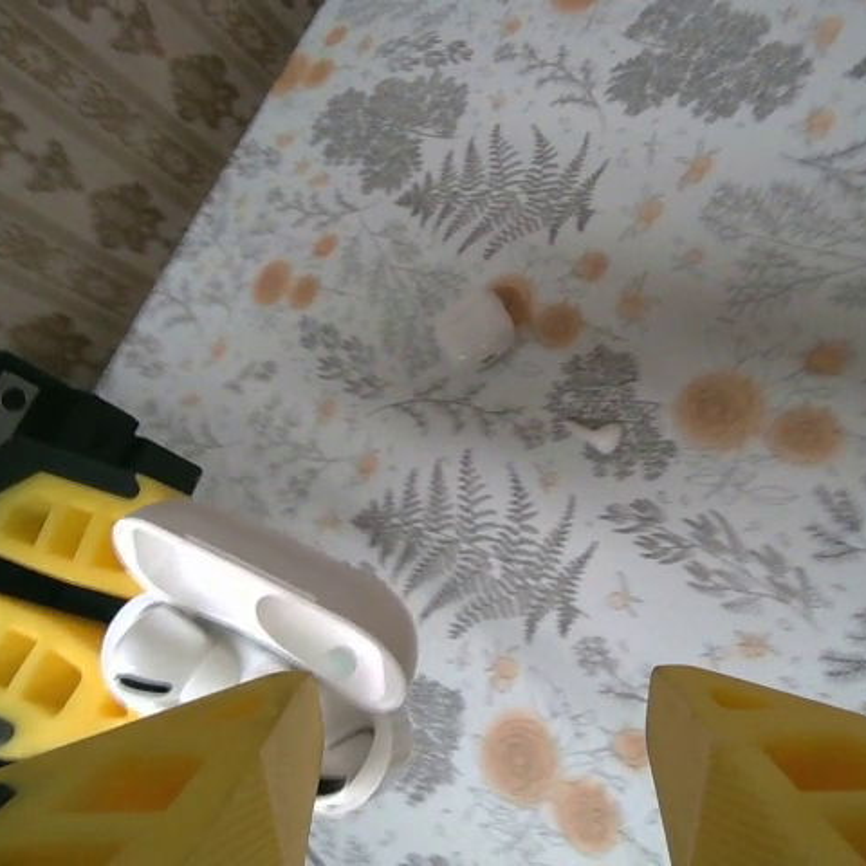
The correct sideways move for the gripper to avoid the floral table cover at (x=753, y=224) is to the left.
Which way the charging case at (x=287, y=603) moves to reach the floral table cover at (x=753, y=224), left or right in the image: right.
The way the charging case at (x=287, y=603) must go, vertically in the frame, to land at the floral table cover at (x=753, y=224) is up.
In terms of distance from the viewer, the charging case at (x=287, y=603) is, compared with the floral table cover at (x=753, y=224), closer.
